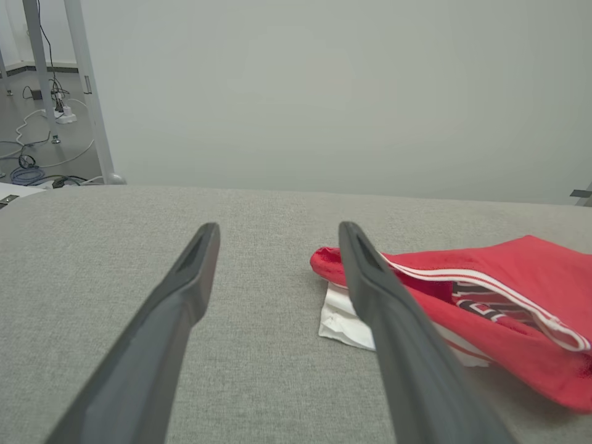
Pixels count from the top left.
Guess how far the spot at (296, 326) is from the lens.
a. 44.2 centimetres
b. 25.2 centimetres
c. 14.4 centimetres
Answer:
b.
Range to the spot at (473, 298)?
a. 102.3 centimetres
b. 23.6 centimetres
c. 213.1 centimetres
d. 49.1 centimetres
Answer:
b.
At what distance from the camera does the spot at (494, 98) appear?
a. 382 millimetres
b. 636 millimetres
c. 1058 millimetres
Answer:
b.
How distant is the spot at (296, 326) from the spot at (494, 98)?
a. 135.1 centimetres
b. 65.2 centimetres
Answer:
b.
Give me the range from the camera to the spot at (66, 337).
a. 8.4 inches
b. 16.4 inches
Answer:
a.
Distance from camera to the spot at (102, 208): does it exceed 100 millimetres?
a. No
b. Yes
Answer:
b.
